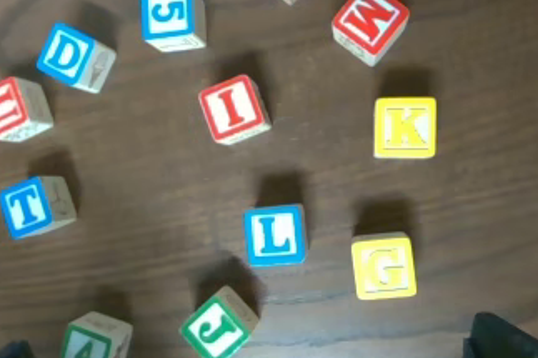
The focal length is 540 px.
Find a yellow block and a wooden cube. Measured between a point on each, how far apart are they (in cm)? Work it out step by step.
Yellow block: at (405, 115), depth ~ 27.6 cm
Wooden cube: at (95, 350), depth ~ 31.2 cm
Difference in the image plane ~ 21.3 cm
Depth difference = 31.2 - 27.6 = 3.6 cm
Straight-line distance = sqrt(difference in the image plane**2 + depth difference**2) = sqrt(21.3**2 + 3.6**2) = 21.6 cm
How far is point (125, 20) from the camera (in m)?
0.342
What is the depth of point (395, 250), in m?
0.277
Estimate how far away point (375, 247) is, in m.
0.279
